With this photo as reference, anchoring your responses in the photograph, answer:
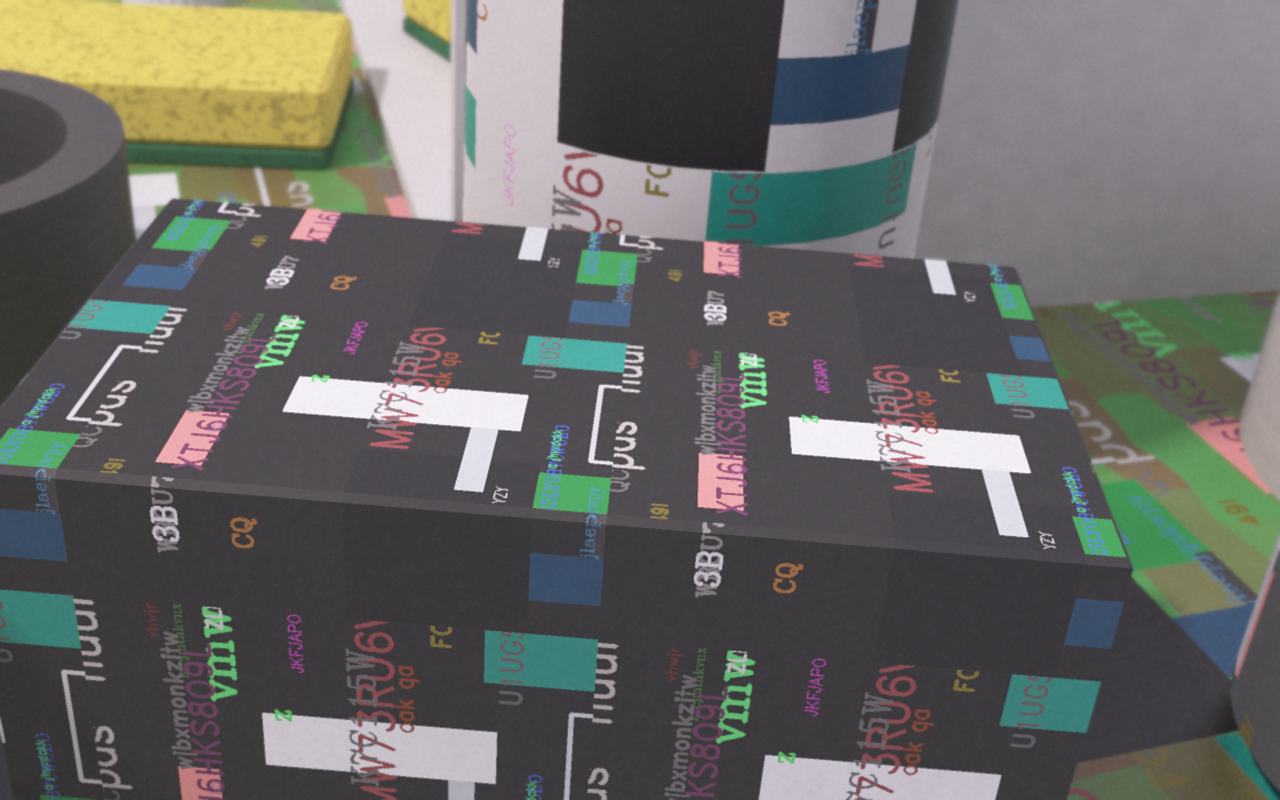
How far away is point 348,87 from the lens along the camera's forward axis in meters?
0.482

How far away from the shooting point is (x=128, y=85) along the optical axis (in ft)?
1.373

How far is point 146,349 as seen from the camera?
18.4cm

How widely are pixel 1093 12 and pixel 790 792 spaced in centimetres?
23.7

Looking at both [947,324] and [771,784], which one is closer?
[771,784]

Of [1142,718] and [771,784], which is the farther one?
[1142,718]

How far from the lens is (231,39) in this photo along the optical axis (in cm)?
45.2

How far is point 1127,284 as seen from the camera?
15.52 inches

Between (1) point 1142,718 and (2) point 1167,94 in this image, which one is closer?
(1) point 1142,718

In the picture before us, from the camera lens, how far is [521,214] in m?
0.261

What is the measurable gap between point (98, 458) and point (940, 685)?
96mm

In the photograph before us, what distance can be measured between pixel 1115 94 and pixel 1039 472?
21.8cm

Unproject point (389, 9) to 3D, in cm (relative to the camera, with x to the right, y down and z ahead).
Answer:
(-9.3, -14.5, 56.0)

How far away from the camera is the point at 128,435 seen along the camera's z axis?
0.167 metres

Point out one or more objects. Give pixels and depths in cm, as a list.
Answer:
- sponge (197,76): 42.2 cm

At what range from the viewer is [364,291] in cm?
20.1

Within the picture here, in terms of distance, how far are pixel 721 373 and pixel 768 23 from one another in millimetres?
70

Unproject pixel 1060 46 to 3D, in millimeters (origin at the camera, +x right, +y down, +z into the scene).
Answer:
(99, -83, 353)
